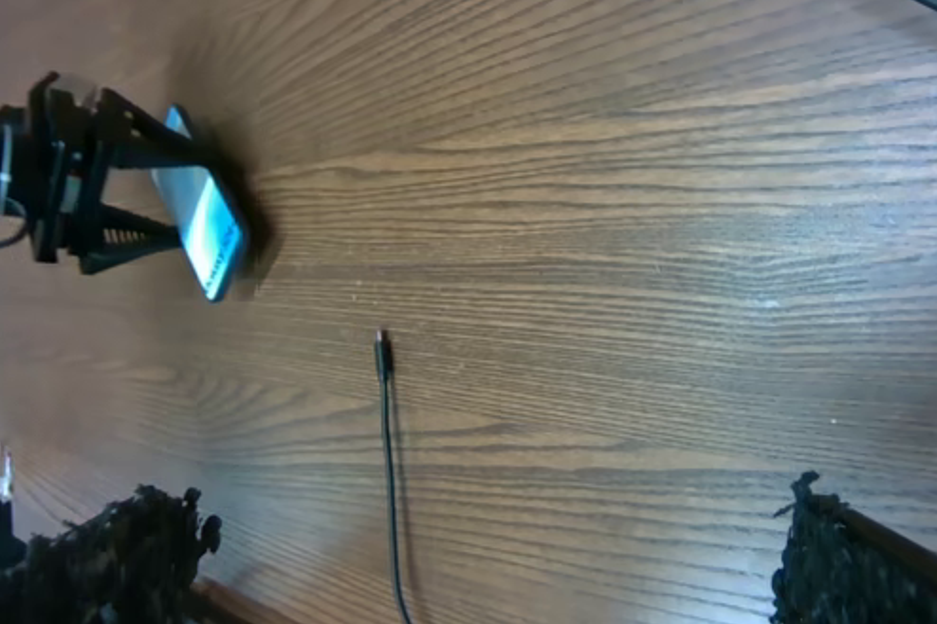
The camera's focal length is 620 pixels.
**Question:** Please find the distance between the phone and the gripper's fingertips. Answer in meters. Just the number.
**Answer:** 0.449

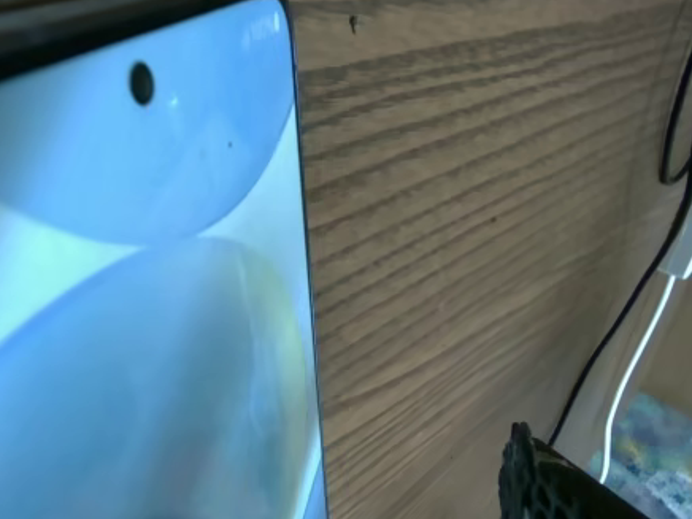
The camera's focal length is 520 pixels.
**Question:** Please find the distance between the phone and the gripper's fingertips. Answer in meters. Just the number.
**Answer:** 0.046

